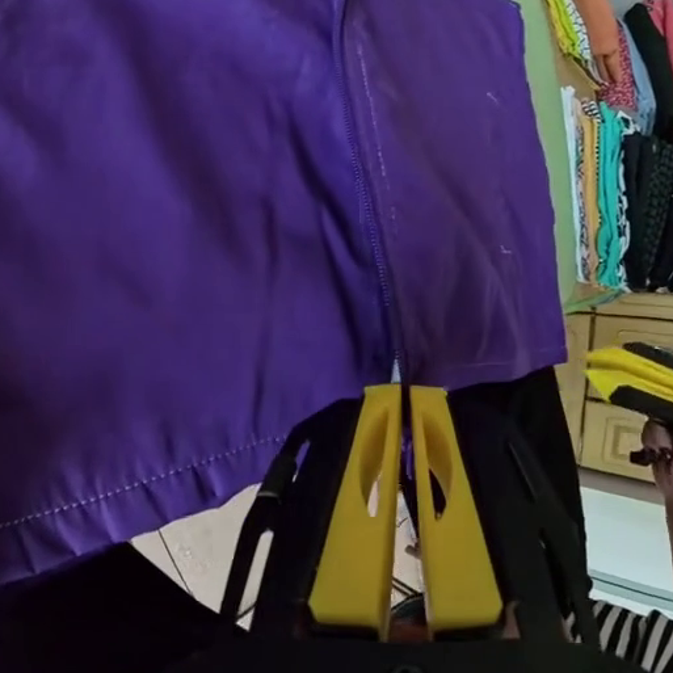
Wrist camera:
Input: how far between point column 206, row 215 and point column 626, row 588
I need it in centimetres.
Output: Looks like 211.6 centimetres.
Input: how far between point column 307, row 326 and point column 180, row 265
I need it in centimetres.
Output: Looks like 6.3 centimetres.
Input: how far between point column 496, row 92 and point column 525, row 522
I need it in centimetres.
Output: Looks like 36.6 centimetres.
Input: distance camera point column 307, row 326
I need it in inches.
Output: Estimated at 6.8 inches.
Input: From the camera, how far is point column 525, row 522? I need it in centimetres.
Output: The depth is 6.5 centimetres.
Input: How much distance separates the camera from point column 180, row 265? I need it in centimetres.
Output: 13.5 centimetres.
